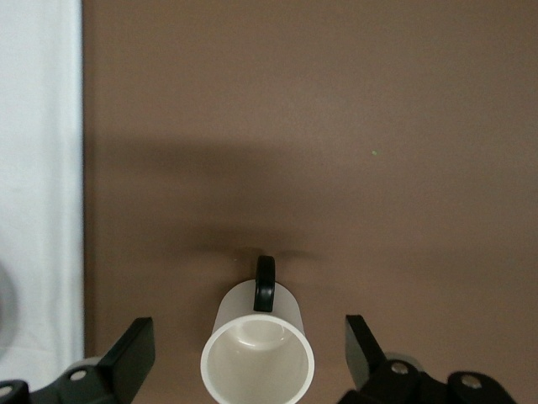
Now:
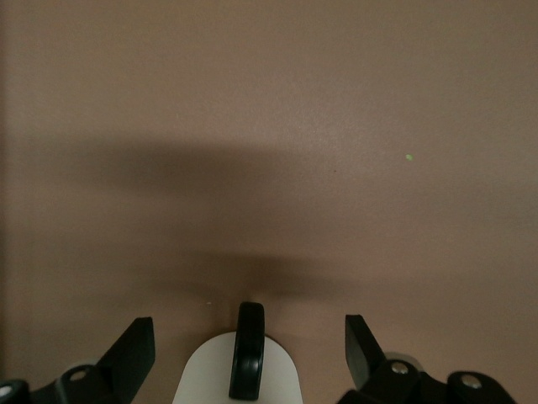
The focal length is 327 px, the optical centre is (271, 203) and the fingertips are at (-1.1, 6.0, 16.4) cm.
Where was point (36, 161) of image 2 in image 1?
[115, 156]
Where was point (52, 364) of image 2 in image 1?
[127, 309]
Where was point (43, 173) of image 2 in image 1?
[119, 165]
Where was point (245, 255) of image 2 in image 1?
[260, 226]
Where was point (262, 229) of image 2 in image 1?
[271, 207]
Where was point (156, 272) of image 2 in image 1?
[197, 239]
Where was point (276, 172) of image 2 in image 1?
[281, 166]
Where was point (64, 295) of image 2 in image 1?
[133, 256]
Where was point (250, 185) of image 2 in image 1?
[262, 175]
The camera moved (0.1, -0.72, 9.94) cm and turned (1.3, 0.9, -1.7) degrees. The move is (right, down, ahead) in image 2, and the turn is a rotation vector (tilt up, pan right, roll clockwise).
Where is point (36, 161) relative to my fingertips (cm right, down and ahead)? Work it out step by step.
Same point in image 1: (115, 156)
Lens distortion: small
Corrected for the turn = (115, 156) rotated by (-1.3, -0.9, 1.7) degrees = (111, 159)
Disparity in x = 111 - 36 = 75 px
Pixels from centre = 111 - 271 = -160 px
Depth = (focal length * move right - pixels from centre * move ahead) / disparity = (327 * 0.1 - (-160) * 9.94) / 75 = (32.7 - (-1590.4)) / 75 = 1623.1 / 75 = 21.6 cm
Right of the camera ~ -15.7 cm
Down from the camera ~ -2.8 cm
Offset = (right, down, depth) - fingertips = (-15.7, -2.8, 21.6) - (-1.1, 6.0, 16.4) = (-14.6, -8.8, 5.2) cm
Between the fingers? no
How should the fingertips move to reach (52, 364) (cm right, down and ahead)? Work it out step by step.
Same point in image 1: (127, 309)
Lens distortion: small
Corrected for the turn = (127, 309) rotated by (-1.3, -0.9, 1.7) degrees = (116, 314)
Disparity in x = 116 - 52 = 64 px
Pixels from centre = 116 - 271 = -155 px
Depth = (focal length * move right - pixels from centre * move ahead) / disparity = (327 * 0.1 - (-155) * 9.94) / 64 = (32.7 - (-1540.7)) / 64 = 1573.4 / 64 = 24.6 cm
Right of the camera ~ -16.7 cm
Down from the camera ~ 12.4 cm
Offset = (right, down, depth) - fingertips = (-16.7, 12.4, 24.6) - (-1.1, 6.0, 16.4) = (-15.6, 6.4, 8.2) cm
Between the fingers? no
